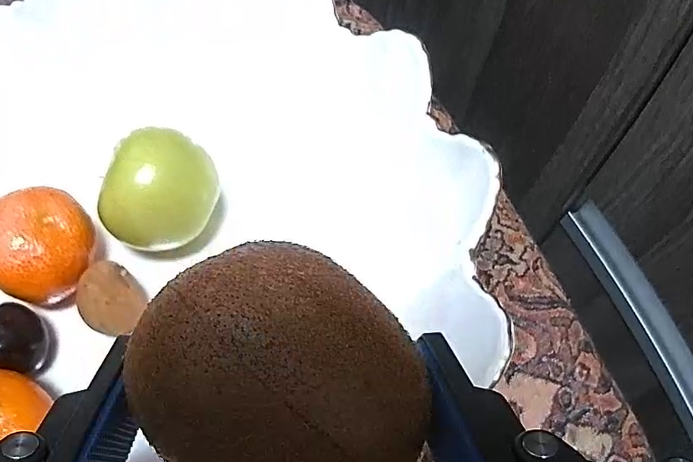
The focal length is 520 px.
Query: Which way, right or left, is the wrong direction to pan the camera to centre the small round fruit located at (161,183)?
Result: right
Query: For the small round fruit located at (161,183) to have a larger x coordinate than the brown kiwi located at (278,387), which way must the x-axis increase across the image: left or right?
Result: left
